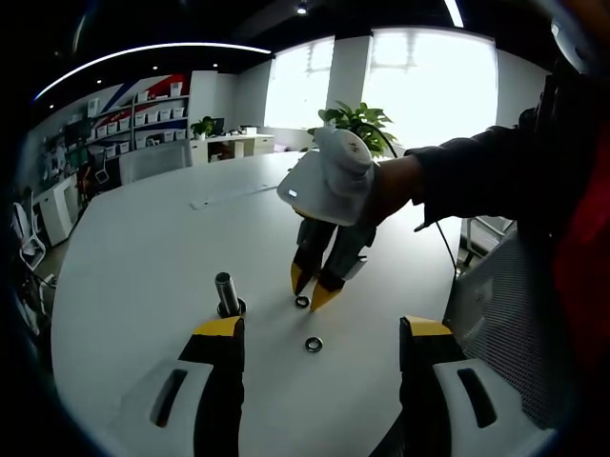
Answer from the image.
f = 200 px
[INFO] 3D dist point (429, 316) to point (319, 392): 191 millimetres
[INFO] point (319, 392) distance to camera: 152 millimetres
[INFO] farther from camera (point (429, 316) vs point (363, 119)): Point (363, 119)
[INFO] point (398, 110) or point (486, 259) farther away: Point (398, 110)
